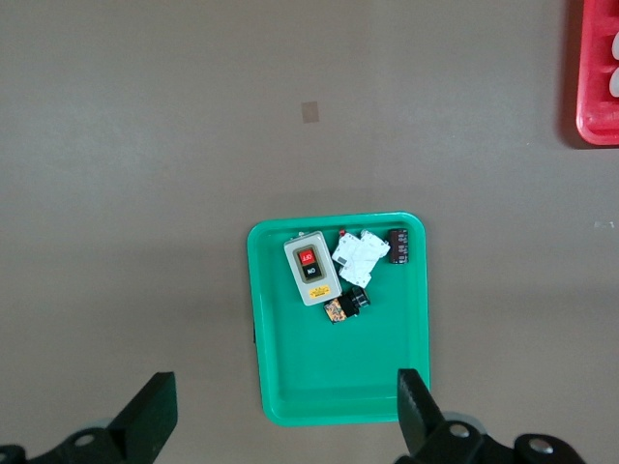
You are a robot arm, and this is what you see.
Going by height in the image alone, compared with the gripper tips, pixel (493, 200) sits higher.
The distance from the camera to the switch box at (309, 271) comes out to 53.6cm.
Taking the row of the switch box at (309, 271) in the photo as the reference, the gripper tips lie below it.
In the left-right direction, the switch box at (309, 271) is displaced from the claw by 0.6cm to the right.
